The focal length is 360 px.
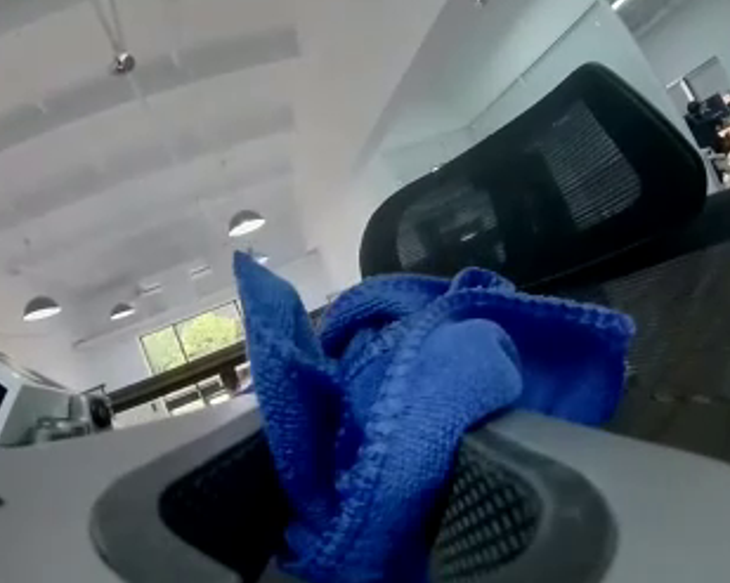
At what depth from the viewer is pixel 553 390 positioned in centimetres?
10.0

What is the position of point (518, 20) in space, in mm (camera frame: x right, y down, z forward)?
(1594, -2653, 2779)

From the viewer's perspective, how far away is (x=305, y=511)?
0.08m

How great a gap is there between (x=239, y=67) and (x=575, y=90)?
393.9 centimetres

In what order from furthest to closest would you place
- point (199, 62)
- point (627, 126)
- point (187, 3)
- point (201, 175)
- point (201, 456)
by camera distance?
point (201, 175) → point (199, 62) → point (187, 3) → point (627, 126) → point (201, 456)

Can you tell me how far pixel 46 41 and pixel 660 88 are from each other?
506.1cm

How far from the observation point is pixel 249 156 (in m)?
4.87

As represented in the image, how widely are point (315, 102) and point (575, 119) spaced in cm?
401.5

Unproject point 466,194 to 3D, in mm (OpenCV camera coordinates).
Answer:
(114, -105, 378)

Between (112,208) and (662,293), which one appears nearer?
(662,293)

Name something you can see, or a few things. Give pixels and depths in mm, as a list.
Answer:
- cloth (393, 397): 77 mm

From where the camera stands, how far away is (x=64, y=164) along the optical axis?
127.19 inches

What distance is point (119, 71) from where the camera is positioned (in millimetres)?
1702

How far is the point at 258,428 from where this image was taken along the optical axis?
0.08m

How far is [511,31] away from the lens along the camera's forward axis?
9.653ft

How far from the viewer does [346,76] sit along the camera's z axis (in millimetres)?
2782

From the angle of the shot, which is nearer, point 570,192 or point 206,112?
point 570,192

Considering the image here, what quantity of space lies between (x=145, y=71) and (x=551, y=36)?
13.171ft
